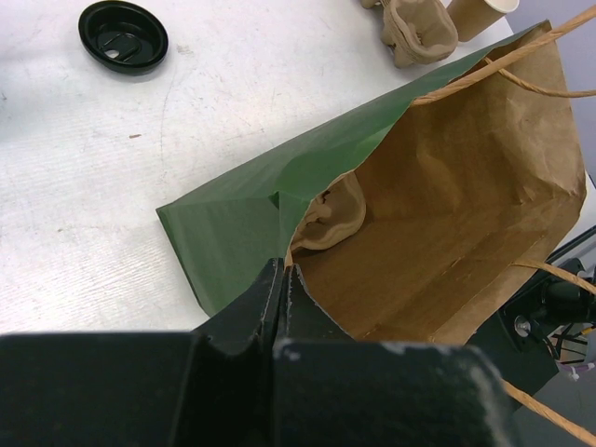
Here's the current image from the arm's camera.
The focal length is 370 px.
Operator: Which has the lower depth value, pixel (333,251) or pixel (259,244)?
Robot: pixel (259,244)
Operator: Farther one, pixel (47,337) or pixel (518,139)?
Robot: pixel (518,139)
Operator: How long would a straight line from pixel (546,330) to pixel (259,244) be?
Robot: 537 mm
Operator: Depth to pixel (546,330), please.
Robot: 528 mm
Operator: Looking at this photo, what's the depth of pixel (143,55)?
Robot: 417 mm
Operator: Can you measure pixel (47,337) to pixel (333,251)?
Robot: 368 mm
